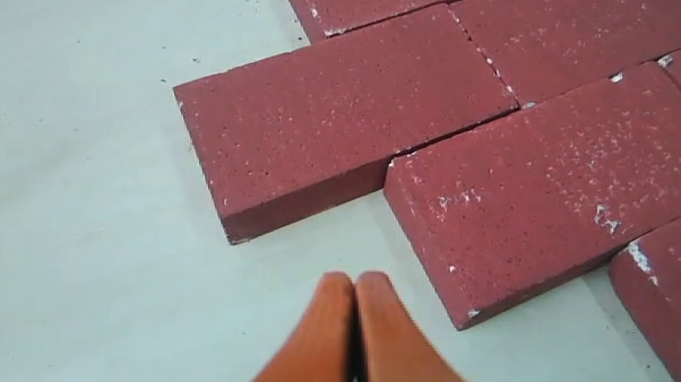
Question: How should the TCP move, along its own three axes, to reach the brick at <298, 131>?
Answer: Using the gripper's own axes, the move from the fingertips to the brick at <298, 131> is 0.039 m left, 0.046 m down and 0.292 m forward.

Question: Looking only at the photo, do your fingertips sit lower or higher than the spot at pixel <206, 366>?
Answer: In the photo, the fingertips appear higher than the spot at pixel <206, 366>.

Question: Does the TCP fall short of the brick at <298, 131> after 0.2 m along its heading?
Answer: yes

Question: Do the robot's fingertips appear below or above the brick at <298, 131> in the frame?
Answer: The robot's fingertips appear below the brick at <298, 131> in the frame.

